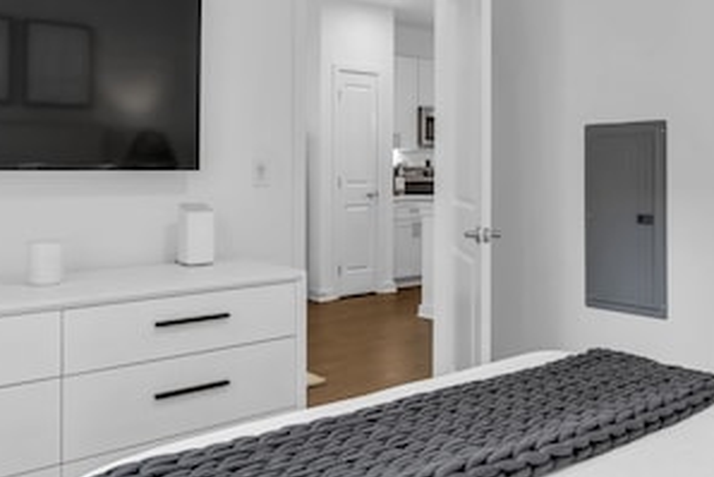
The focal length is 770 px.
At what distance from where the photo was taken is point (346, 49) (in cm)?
652

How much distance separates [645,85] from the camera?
121 inches

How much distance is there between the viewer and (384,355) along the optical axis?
465cm

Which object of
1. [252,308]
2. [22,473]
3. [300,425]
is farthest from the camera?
[252,308]

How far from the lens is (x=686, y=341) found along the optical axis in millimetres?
3040

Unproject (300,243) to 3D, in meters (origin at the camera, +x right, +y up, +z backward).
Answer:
(-0.23, -0.01, -3.29)

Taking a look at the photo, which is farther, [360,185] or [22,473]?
[360,185]

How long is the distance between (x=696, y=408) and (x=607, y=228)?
179 cm

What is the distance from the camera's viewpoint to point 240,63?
3067 millimetres

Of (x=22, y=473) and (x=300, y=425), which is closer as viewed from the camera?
(x=300, y=425)

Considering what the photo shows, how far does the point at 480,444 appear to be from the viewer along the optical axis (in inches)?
51.2

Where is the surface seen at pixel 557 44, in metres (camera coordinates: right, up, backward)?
(0.93, 0.90, -3.42)

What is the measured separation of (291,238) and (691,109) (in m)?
1.71

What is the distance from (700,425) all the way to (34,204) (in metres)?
2.14

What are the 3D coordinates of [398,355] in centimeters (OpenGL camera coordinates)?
(26, -69, -465)

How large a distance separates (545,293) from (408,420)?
7.55ft

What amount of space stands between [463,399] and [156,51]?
1.82 m

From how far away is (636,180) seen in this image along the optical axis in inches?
124

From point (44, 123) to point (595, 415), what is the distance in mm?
1966

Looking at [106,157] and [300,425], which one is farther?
[106,157]

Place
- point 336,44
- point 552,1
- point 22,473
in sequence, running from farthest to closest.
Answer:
1. point 336,44
2. point 552,1
3. point 22,473

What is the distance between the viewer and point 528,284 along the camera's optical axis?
369 cm

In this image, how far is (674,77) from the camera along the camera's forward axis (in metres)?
2.97
